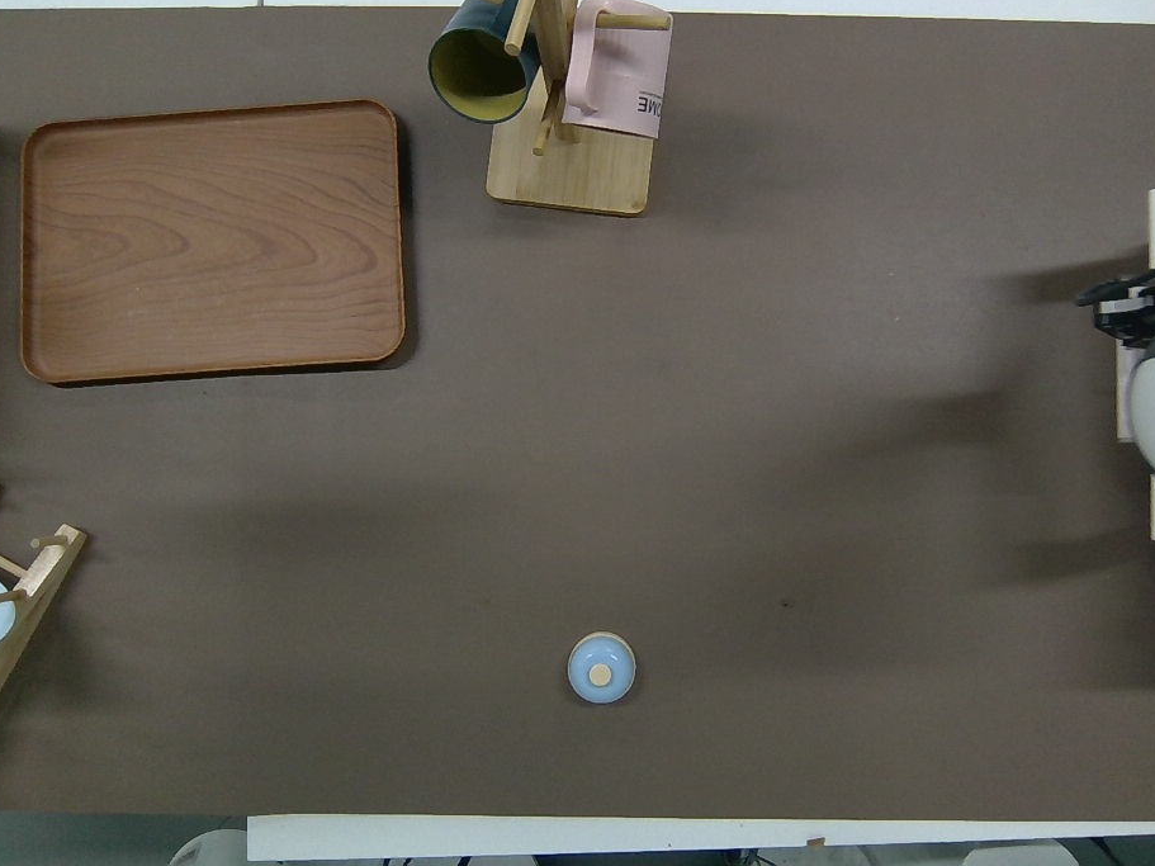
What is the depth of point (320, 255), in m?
0.856
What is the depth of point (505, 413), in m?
0.852
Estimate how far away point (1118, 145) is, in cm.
88.2
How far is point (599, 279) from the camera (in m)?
0.869
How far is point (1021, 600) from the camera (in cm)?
83.9
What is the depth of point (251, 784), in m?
0.813
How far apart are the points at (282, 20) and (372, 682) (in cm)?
67.0
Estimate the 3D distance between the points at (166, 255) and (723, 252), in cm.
55.4
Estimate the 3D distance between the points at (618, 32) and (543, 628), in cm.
53.7
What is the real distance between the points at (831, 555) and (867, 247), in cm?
31.1
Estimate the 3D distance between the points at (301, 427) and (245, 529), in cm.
11.1
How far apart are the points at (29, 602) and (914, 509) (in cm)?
84.3
